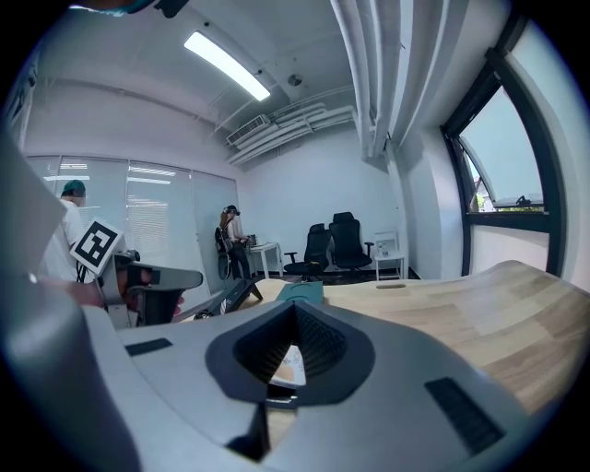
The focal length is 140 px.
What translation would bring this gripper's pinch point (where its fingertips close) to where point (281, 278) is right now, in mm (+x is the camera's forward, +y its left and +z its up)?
(2702, 277, -889)

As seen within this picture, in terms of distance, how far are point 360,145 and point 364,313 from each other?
210.6 cm

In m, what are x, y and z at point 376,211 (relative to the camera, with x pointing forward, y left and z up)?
(2.121, -1.352, 0.365)

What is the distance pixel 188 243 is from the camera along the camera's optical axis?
2.084 meters

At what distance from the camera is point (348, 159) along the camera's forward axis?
7.354ft

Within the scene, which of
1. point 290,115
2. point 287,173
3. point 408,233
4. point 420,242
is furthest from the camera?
point 287,173

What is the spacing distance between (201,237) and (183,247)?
0.376m

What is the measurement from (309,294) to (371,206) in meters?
2.212

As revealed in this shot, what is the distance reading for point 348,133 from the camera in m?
2.172

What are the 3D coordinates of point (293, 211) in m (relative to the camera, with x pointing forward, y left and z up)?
(2.750, 0.034, 0.437)

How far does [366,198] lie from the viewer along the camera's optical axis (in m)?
2.175

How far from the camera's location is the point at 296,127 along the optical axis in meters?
2.124

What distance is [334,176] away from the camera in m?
2.375

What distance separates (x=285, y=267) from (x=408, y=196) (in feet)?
6.932

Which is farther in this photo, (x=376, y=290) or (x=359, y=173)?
(x=359, y=173)

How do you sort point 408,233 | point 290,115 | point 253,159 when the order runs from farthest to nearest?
point 253,159, point 290,115, point 408,233

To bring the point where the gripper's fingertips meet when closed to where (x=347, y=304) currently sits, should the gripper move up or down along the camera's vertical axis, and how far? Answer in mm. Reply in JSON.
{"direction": "down", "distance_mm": 195}

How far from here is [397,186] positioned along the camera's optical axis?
1.555 metres

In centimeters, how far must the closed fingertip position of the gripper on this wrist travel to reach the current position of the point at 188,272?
15.6

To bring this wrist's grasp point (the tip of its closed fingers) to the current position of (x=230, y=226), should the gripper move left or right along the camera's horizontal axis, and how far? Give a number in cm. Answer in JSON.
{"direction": "left", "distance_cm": 111.4}

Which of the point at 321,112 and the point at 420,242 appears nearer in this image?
the point at 420,242

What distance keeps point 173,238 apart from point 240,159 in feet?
6.908

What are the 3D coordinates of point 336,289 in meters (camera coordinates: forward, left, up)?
(0.574, -0.178, -0.243)

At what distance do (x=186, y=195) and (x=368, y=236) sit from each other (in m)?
3.270

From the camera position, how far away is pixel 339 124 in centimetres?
222.1

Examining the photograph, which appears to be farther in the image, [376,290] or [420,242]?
[420,242]

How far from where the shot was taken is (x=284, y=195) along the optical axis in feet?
9.234
